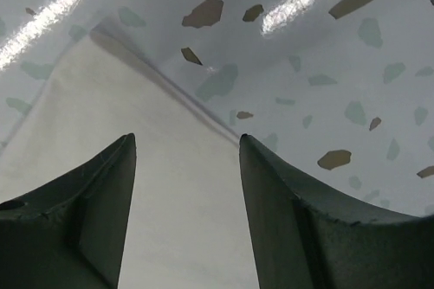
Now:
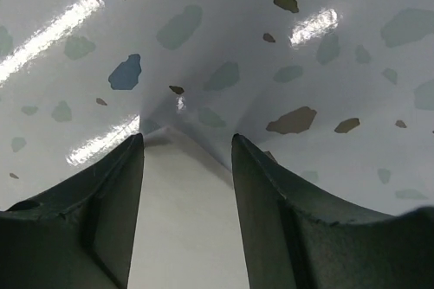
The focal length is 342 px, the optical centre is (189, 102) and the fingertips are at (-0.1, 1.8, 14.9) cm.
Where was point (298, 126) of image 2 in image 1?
[209, 19]
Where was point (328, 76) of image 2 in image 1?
out of view
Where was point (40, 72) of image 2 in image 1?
out of view
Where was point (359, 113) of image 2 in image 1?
[260, 0]
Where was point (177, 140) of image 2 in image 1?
[105, 44]
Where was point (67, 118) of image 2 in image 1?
[2, 32]
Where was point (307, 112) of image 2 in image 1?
[216, 3]
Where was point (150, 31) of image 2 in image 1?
out of view
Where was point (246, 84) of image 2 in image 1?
out of view
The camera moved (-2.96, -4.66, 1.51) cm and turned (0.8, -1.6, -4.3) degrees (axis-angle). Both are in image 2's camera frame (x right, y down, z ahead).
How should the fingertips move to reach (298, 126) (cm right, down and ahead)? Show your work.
In image 1: (209, 19)
Lens distortion: small
With the camera's turn undone = (209, 19) rotated by (-0.8, 1.6, 4.3) degrees = (225, 26)
Disparity in y = 26 − 126 = -100 px
Pixels from centre = 26 − 102 = -76 px
Depth = (focal length × move down − pixels from centre × move ahead) ÷ disparity = (342 × (-4.66) − (-76) × 1.51) ÷ (-100) = (-1593.72 − (-114.76)) ÷ (-100) = -1478.96 ÷ (-100) = 14.8 cm
Right of the camera = (x − centre x) × depth ÷ focal length = (298 − 189) × 14.8 ÷ 342 = 4.7 cm
Down from the camera = (y − centre y) × depth ÷ focal length = (126 − 102) × 14.8 ÷ 342 = 1.0 cm
Offset = (right, down, depth) − fingertips = (4.7, 1.0, 14.8) − (-0.1, 1.8, 14.9) = (4.8, -0.8, -0.1) cm
If I closed now, would that point be between the fingertips? maybe
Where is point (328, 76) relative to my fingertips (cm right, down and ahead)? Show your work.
In image 1: out of view, so can't triangulate
Estimated depth ≈ 13.4 cm
Right of the camera = (x − centre x) × depth ÷ focal length = (328 − 189) × 13.4 ÷ 342 = 5.4 cm
Down from the camera = (y − centre y) × depth ÷ focal length = (76 − 102) × 13.4 ÷ 342 = -1.0 cm
Offset = (right, down, depth) − fingertips = (5.4, -1.0, 13.4) − (-0.1, 1.8, 14.9) = (5.5, -2.8, -1.5) cm
If I closed now, would that point be between the fingertips? no
